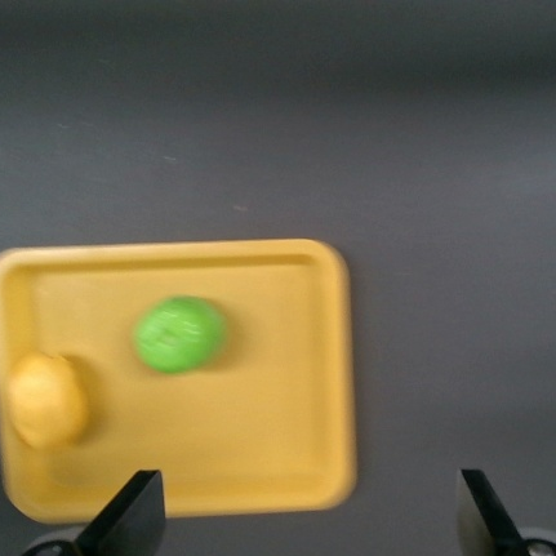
Pulling the smooth yellow-tan oval potato to centre it in the picture: is the leading edge its right or left side? Answer: right
Suppose a half-photo thumbnail must exclude the smooth yellow-tan oval potato. Which half, right or left, should it show? Answer: right
